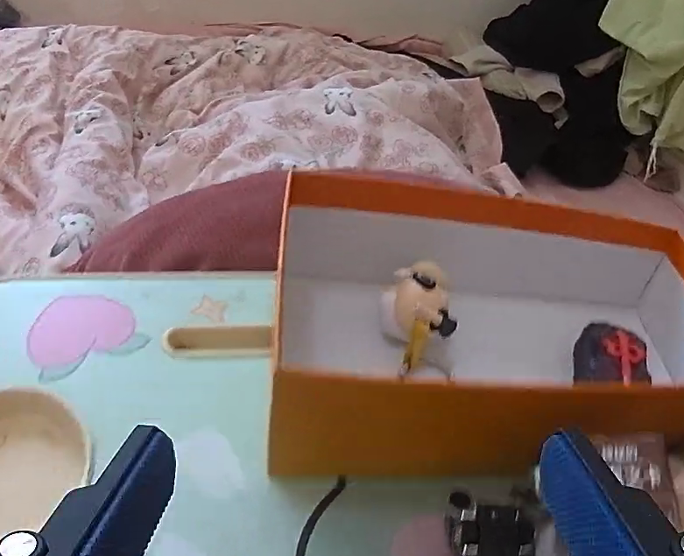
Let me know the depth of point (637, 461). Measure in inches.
about 6.1in
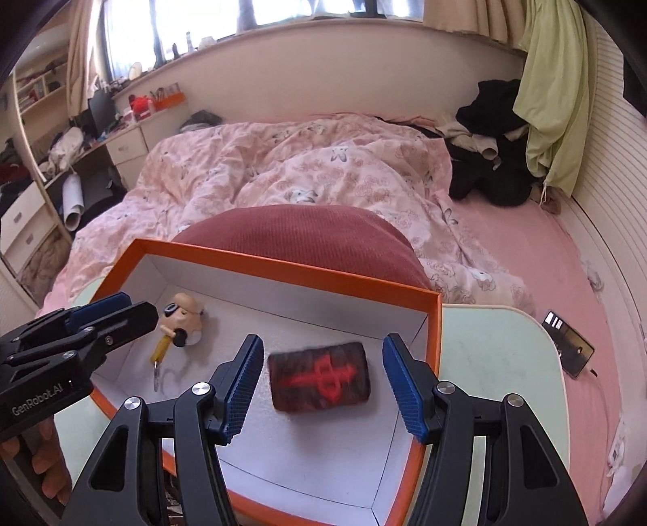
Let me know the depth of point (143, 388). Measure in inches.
about 6.5in
